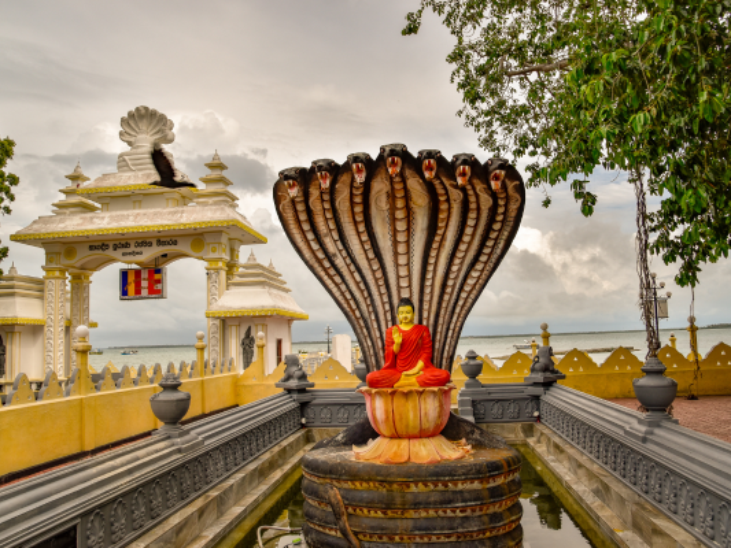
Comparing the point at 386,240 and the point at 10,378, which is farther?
the point at 10,378

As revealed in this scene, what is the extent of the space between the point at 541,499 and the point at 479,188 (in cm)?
407

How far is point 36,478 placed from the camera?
133 inches

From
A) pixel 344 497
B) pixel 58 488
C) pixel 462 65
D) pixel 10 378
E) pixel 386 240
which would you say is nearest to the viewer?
pixel 58 488

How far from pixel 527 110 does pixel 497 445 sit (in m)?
8.75

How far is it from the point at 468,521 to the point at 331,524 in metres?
1.04

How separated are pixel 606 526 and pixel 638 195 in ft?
17.6

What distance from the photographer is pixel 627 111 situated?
5.31m

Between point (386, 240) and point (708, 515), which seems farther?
point (386, 240)

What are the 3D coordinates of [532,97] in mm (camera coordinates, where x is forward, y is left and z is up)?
(10925, -3425, 3610)

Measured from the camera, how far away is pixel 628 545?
423cm

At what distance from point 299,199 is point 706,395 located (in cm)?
1142

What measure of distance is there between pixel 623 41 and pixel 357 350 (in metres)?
19.8

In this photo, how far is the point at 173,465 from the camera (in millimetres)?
4442

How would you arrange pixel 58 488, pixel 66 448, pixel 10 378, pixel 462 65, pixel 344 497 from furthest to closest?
1. pixel 10 378
2. pixel 462 65
3. pixel 66 448
4. pixel 344 497
5. pixel 58 488

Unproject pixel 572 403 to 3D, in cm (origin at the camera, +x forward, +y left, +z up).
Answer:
(732, -284, -178)

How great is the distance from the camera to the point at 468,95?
10977 millimetres

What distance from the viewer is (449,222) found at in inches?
198

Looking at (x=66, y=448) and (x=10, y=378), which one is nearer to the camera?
(x=66, y=448)

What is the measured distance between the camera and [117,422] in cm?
963

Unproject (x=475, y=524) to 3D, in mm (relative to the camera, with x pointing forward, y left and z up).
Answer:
(3818, -786, -1795)

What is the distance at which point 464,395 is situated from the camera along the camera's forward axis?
946 cm

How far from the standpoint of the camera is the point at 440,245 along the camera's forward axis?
5116 millimetres
